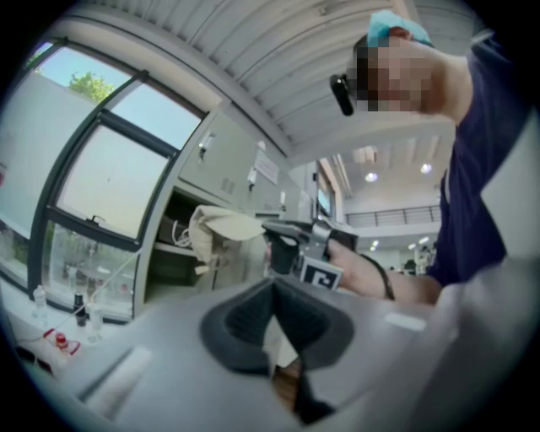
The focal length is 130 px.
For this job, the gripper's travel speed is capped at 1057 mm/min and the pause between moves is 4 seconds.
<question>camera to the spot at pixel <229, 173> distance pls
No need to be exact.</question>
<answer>roughly 565 mm</answer>
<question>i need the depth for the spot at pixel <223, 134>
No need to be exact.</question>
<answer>roughly 538 mm</answer>
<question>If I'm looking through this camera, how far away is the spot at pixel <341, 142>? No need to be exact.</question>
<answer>roughly 1354 mm</answer>
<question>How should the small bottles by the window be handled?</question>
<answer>Grip each one gently around its body and keep it upright so it doesn't tip or spill.</answer>
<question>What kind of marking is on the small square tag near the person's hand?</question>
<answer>A black and white blocky pattern</answer>
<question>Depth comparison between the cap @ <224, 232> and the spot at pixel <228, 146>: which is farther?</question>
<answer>the spot at pixel <228, 146></answer>
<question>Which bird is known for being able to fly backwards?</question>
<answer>The hummingbird</answer>
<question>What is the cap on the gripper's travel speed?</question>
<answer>The gripper's travel speed is capped at 1057 mm/min.</answer>
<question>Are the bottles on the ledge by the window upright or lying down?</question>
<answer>Standing upright</answer>
